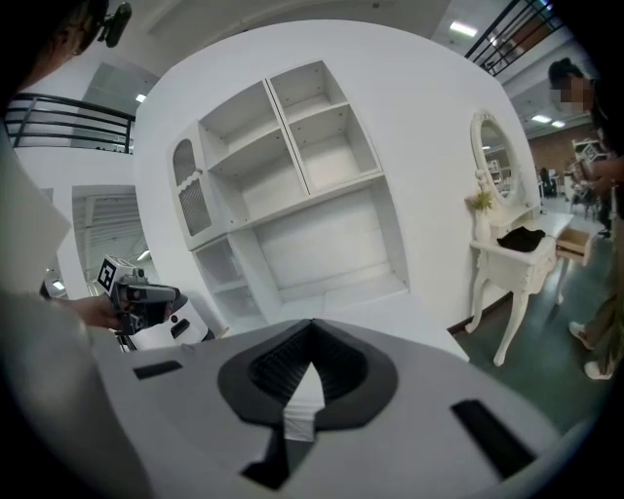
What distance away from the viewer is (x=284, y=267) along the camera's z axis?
2.868 feet

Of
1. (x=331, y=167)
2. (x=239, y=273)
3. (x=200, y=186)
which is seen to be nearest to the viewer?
(x=200, y=186)

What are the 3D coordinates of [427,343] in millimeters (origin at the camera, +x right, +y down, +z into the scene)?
(340, 279, 318)

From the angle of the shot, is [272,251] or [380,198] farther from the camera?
[272,251]

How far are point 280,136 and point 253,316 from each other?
0.961 meters

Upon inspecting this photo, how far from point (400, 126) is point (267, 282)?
114.5cm

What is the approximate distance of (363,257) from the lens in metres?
0.793

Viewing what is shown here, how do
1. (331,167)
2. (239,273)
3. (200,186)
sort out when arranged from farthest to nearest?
(239,273), (331,167), (200,186)

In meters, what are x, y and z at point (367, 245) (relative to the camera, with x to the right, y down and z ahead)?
(0.306, -0.016, 0.775)

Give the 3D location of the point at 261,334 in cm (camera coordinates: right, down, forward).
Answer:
(-2.9, 5.0, 7.6)

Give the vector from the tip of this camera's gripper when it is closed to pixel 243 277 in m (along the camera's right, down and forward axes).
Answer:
(-0.311, 0.084, 0.539)

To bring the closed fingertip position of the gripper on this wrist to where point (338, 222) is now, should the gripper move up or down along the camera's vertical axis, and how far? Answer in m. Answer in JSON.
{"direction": "up", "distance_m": 0.189}

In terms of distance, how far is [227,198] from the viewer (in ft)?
2.171

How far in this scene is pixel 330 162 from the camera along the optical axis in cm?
70.3

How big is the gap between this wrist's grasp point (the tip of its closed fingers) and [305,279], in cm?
77.7

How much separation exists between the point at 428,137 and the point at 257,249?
46.00 inches

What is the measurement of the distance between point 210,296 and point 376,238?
51.15 inches

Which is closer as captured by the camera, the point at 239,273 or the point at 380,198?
the point at 380,198

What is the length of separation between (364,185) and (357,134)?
221 mm

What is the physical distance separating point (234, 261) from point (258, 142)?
74.7 cm

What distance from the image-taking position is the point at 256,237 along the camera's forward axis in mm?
855

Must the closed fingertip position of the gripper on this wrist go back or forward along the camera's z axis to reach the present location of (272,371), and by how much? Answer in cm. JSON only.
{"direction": "back", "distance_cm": 4.7}

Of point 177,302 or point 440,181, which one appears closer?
point 440,181

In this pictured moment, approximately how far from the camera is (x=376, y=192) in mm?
609

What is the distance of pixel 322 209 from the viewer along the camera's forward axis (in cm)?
76.7

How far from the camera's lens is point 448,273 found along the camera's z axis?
725mm

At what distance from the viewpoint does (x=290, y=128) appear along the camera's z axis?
490 millimetres
